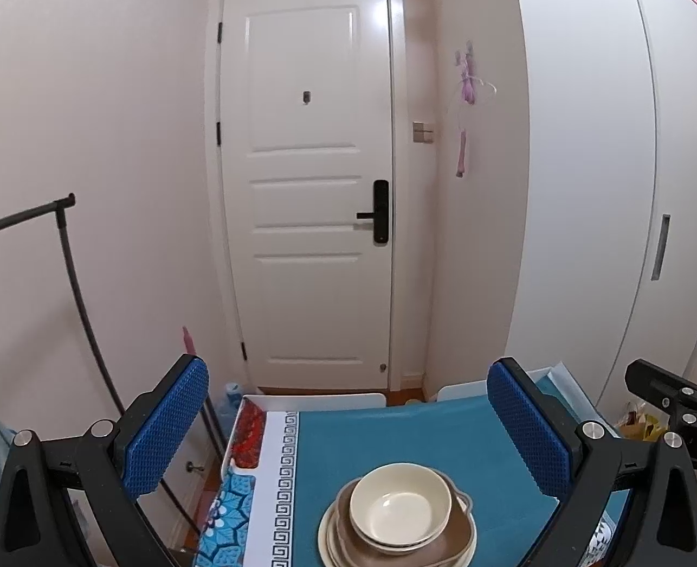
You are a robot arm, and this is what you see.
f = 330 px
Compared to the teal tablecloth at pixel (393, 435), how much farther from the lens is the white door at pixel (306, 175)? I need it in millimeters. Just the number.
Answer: 803
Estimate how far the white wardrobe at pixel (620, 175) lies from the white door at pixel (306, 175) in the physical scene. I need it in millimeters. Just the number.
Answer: 1190
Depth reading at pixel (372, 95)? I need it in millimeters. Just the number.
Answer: 1275
